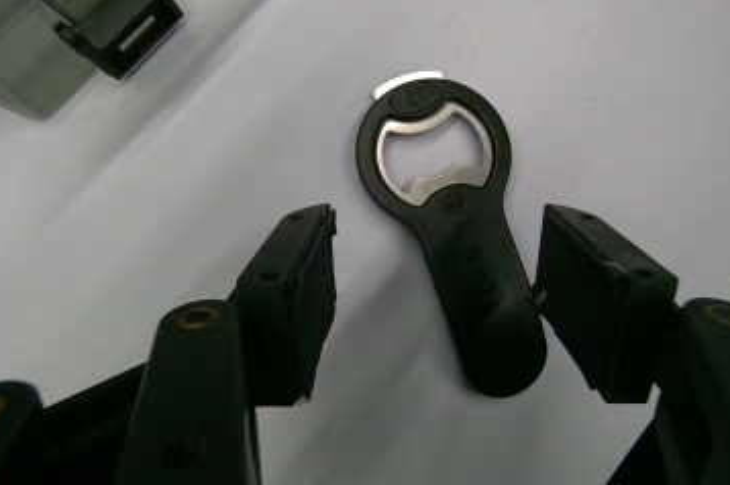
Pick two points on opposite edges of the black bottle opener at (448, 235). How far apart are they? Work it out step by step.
True size ≈ 9.3 cm
Endpoints: (420, 81), (476, 389)
Size in the image = √((476 − 420)² + (389 − 81)²) = 313 px
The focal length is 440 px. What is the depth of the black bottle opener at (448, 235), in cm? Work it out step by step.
Depth = focal length × true size / size in the image = 440 × 9.3 / 313 = 13.1 cm
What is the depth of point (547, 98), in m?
0.142
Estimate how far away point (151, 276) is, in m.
0.126
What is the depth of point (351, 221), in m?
0.133
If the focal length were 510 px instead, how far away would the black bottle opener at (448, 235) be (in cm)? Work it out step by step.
Depth = focal length × true size / size in the image = 510 × 9.3 / 313 = 15.2 cm
